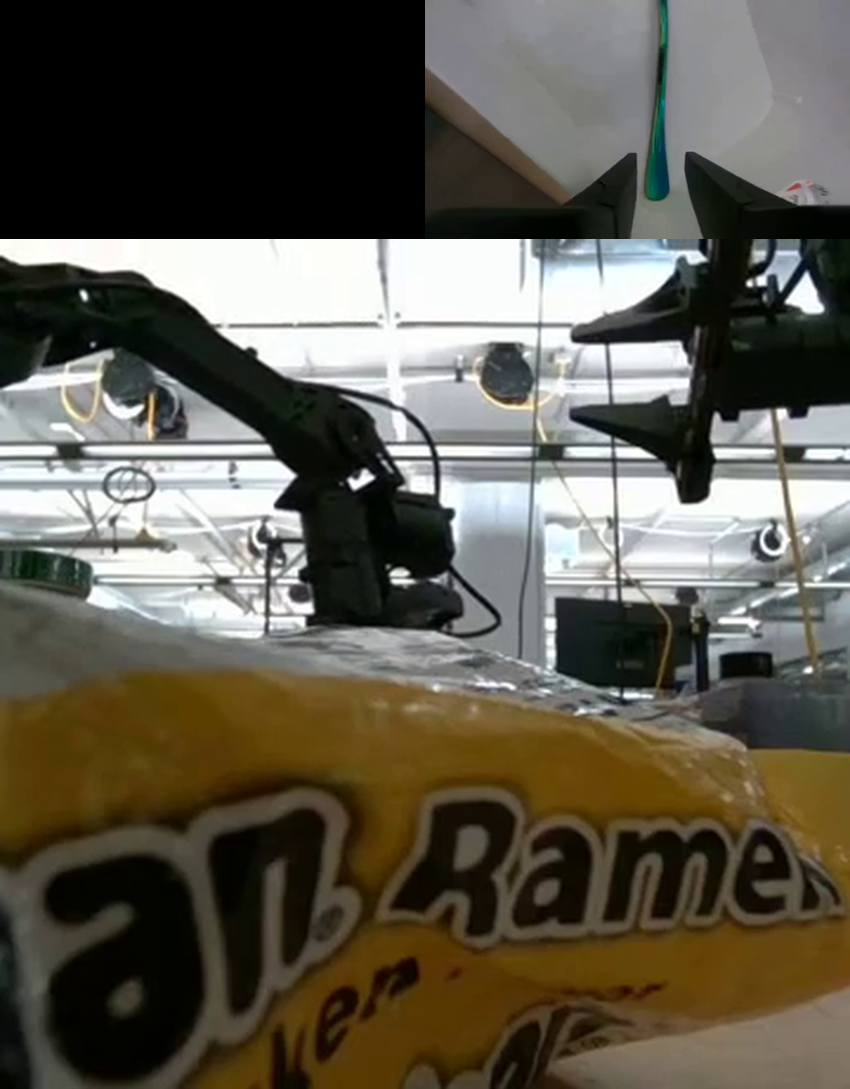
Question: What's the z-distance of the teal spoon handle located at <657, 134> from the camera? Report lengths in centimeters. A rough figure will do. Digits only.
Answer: 14

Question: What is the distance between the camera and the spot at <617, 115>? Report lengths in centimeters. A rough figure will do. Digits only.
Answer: 13

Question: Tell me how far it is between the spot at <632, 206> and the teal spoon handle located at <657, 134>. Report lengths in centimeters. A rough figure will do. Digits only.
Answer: 6

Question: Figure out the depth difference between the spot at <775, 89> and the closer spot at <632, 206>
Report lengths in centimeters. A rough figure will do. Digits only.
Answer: 6

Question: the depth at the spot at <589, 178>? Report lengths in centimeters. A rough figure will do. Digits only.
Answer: 15

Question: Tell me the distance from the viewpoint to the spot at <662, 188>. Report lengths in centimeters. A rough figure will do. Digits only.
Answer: 16

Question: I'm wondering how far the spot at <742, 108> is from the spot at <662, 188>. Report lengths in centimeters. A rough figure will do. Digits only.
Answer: 8

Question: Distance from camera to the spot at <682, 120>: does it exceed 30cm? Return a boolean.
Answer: false

